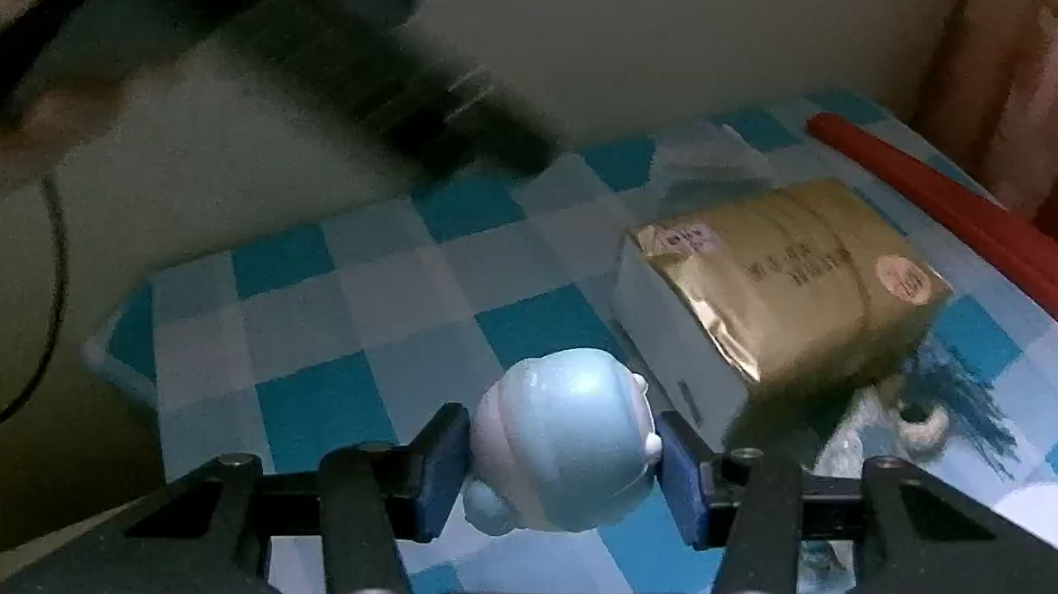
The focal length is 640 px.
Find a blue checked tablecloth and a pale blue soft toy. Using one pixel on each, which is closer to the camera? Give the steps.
Blue checked tablecloth: pixel (329, 305), depth ≈ 30.4 cm
Pale blue soft toy: pixel (564, 450), depth ≈ 12.2 cm
Comparison: 12.2 < 30.4
Closer: pale blue soft toy
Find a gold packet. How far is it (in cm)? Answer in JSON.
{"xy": [798, 279], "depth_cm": 25.3}
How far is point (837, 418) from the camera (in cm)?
27.3
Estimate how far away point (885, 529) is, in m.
0.075
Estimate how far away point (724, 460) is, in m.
0.107
